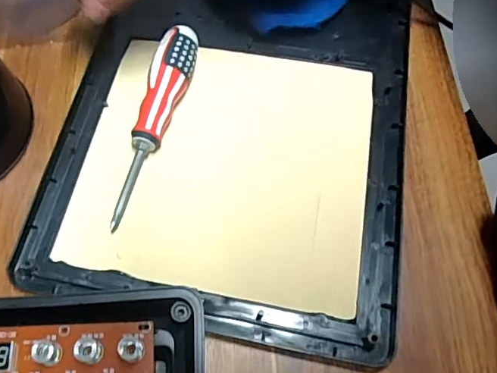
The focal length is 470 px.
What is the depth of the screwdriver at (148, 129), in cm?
38.8
